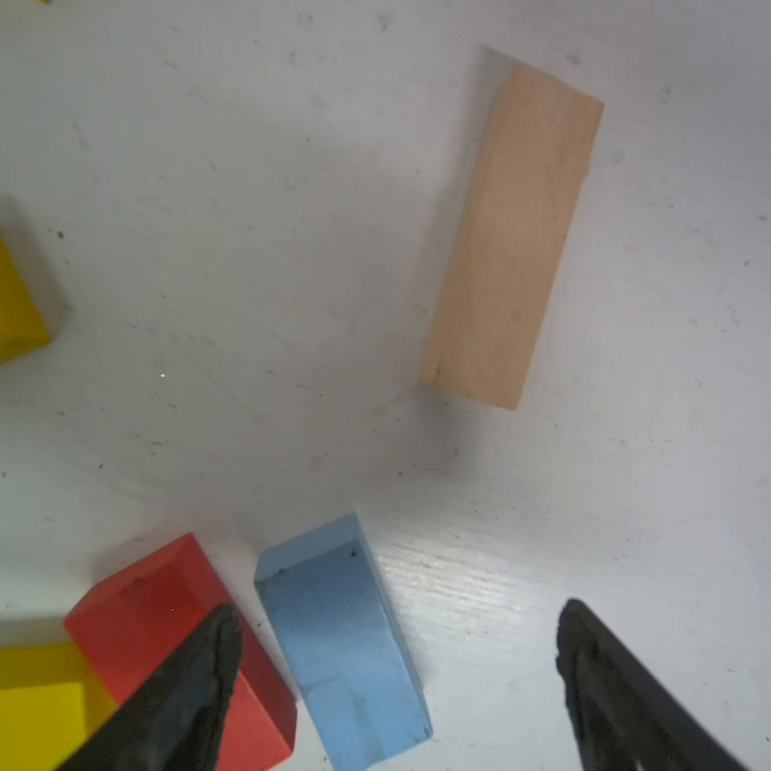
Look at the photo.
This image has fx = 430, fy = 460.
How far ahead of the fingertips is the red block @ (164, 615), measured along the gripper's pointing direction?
0.8 centimetres ahead.
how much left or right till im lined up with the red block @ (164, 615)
Roughly 5.8 centimetres left for the red block @ (164, 615).
